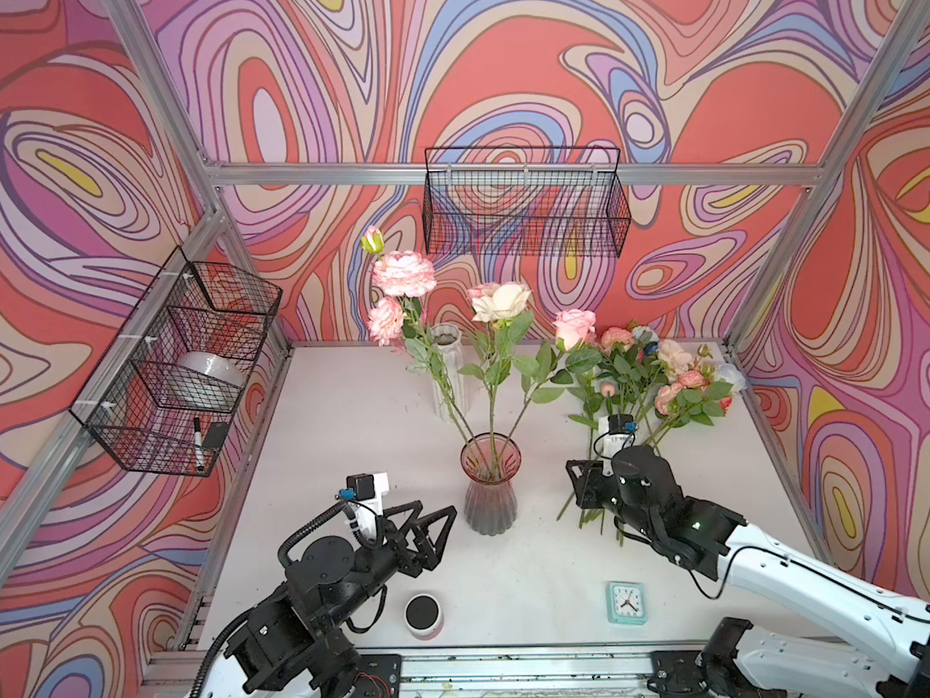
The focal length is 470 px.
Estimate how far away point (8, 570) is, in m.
0.512
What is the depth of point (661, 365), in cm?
110.5
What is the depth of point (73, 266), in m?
0.642
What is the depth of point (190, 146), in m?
0.857
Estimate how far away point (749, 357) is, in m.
1.233
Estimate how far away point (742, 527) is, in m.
0.552
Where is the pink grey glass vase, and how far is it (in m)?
(490, 461), 0.808 m
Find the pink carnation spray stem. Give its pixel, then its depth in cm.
(399, 277), 57.9 cm
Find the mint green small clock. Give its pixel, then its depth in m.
(627, 601), 0.806 m
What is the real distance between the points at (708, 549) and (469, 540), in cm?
46.8
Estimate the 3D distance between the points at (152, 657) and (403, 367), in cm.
63.4
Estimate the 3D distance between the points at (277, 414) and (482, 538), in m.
0.563
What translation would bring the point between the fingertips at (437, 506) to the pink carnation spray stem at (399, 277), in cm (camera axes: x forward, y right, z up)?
-11.6, -3.4, 31.0
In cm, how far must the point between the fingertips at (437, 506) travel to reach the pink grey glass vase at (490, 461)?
14.6
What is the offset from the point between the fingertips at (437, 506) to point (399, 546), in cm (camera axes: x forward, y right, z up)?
-10.3, -3.6, -2.4
